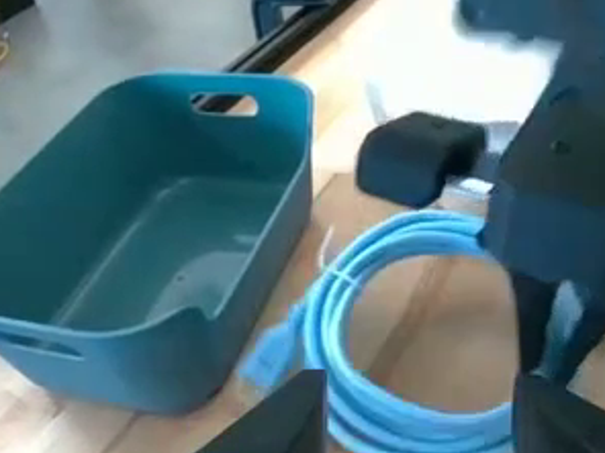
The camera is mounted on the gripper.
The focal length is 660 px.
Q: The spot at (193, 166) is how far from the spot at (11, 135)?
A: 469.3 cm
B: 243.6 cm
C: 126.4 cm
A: B
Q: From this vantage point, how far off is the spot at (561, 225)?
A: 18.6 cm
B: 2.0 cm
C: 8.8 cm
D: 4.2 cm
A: A
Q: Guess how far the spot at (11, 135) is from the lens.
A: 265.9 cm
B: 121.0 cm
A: A
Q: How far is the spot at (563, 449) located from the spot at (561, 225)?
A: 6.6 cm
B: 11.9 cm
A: B
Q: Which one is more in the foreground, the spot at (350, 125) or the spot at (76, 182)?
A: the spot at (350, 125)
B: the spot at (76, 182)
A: B
